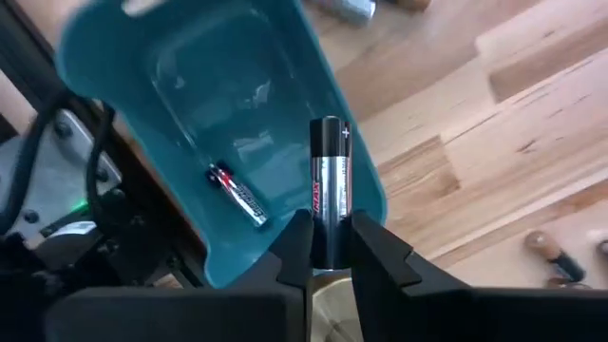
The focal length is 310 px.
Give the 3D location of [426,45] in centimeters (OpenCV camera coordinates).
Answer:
(7.1, -7.6, 18.1)

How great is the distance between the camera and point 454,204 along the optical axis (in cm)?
21.7

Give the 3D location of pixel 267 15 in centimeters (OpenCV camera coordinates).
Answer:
(-2.2, -8.9, 17.2)

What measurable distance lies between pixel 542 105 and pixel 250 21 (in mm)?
190

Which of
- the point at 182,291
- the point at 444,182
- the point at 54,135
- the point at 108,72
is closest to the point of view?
the point at 182,291

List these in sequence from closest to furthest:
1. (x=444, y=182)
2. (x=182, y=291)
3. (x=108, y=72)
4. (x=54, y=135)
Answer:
(x=182, y=291) < (x=108, y=72) < (x=54, y=135) < (x=444, y=182)

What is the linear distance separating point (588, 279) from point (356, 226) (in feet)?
0.878

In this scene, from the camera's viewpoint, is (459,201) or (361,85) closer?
(361,85)

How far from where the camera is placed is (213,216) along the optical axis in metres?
0.190

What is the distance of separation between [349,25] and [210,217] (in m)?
0.140

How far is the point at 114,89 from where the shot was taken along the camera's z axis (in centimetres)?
14.9

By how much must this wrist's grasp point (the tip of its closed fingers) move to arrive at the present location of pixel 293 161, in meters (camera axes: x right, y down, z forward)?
(-0.019, -0.027, 0.093)

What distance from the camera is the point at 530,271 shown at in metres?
0.238

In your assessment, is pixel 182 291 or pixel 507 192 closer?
pixel 182 291

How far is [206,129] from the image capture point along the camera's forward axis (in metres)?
0.194

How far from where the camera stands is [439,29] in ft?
0.586

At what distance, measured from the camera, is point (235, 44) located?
178 millimetres

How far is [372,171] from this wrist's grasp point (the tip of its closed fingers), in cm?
5.1

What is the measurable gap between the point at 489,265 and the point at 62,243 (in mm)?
283

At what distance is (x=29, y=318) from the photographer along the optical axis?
94 millimetres

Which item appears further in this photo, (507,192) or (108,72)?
(507,192)

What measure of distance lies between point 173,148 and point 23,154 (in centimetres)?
7.6

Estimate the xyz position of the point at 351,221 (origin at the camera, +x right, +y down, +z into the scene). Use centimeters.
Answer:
(1.4, 1.5, 9.5)

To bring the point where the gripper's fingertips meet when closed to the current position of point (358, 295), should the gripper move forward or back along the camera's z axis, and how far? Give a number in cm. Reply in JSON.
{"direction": "back", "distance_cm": 2.1}

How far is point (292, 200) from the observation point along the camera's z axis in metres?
0.211

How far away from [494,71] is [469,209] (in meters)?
0.094

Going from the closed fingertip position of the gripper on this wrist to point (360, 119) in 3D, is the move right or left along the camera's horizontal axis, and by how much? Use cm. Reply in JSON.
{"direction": "right", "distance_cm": 2.4}
